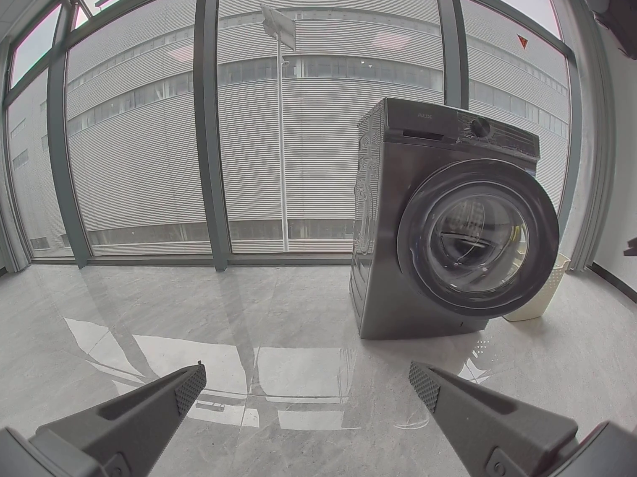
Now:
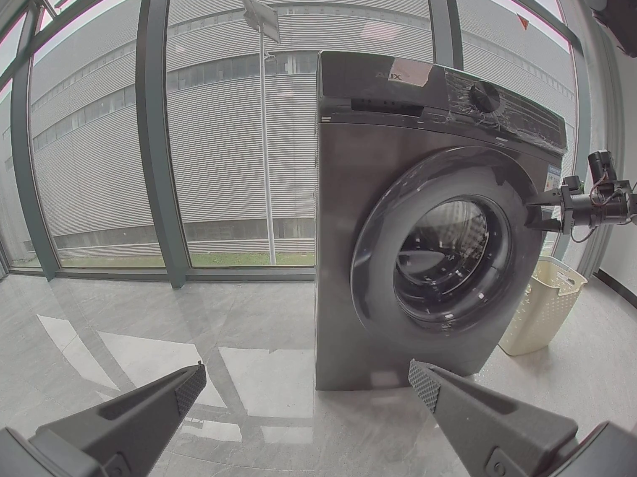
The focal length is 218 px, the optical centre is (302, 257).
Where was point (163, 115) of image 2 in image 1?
[215, 117]
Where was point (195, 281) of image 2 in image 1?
[237, 264]
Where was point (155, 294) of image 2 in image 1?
[198, 278]
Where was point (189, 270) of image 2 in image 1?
[230, 255]
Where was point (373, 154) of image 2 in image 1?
[414, 163]
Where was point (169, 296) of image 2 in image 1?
[213, 279]
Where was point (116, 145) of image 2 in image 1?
[166, 140]
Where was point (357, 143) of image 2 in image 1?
[404, 156]
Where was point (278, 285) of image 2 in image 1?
[312, 268]
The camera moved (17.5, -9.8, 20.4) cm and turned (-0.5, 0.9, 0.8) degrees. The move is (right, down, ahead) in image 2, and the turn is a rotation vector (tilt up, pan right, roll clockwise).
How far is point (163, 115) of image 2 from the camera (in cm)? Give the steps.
Same point in image 1: (215, 117)
Lens distortion: too large to triangulate
Depth by eye ≈ 88.4 cm
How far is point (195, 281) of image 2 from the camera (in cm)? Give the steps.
Same point in image 1: (237, 264)
Lens distortion: too large to triangulate
Depth by eye ≈ 124.5 cm
